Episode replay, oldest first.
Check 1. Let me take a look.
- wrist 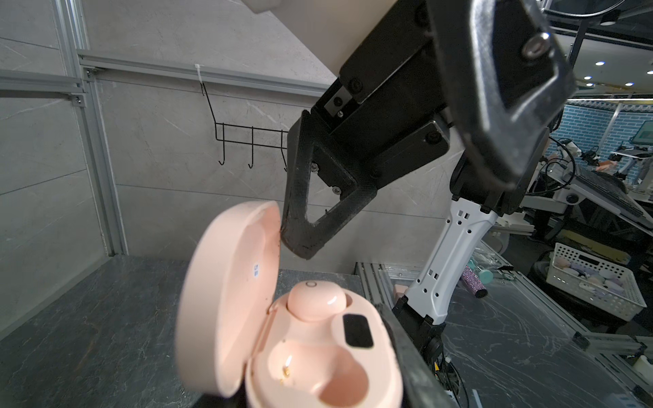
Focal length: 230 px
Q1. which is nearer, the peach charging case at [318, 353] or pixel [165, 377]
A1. the peach charging case at [318, 353]

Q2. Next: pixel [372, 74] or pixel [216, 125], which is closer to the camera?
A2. pixel [372, 74]

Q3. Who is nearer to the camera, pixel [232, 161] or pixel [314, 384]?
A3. pixel [314, 384]

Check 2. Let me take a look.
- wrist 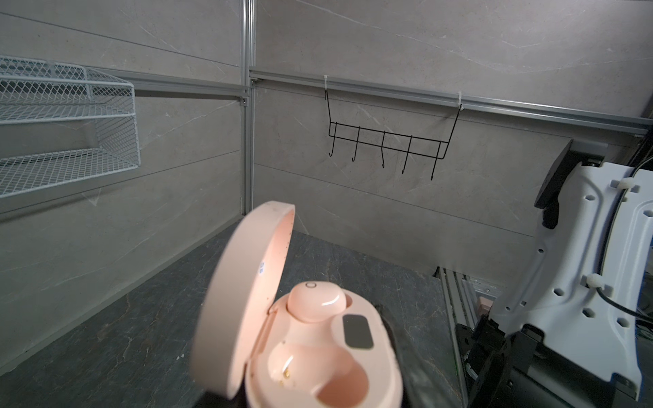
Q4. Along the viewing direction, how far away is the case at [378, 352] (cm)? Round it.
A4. 7 cm

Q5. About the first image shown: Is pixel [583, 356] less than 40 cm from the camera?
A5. nope

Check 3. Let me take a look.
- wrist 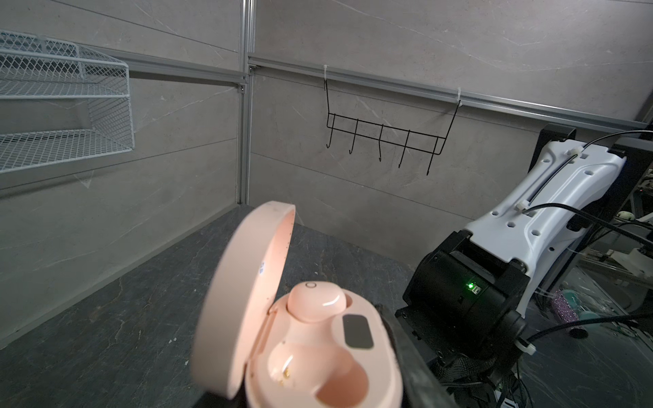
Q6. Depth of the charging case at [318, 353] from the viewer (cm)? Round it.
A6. 7 cm

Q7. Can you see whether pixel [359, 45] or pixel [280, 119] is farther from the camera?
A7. pixel [280, 119]

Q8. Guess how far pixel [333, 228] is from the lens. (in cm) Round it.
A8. 85 cm

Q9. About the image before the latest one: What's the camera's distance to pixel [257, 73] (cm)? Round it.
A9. 73 cm

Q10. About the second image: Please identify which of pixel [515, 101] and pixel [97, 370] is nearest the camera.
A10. pixel [97, 370]

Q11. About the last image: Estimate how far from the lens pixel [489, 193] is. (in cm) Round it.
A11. 65 cm

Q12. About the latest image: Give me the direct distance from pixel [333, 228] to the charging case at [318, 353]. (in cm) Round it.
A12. 78 cm

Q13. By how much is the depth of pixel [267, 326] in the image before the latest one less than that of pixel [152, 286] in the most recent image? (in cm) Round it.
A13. 43 cm

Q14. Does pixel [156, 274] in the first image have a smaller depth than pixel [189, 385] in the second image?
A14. nope

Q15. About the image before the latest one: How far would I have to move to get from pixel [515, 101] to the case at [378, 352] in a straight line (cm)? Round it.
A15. 73 cm

